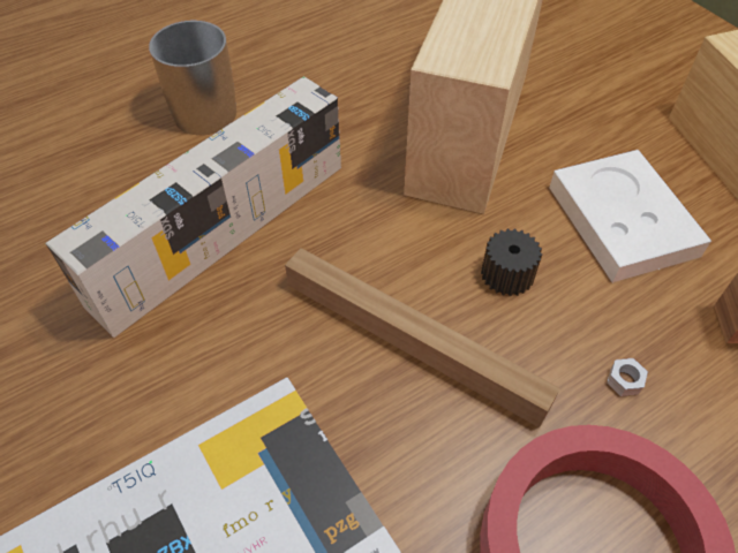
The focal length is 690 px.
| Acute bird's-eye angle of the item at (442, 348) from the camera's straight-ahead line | 56° |
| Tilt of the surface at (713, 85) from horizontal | 90° |
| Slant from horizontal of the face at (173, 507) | 0° |
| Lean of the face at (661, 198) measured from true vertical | 90° |
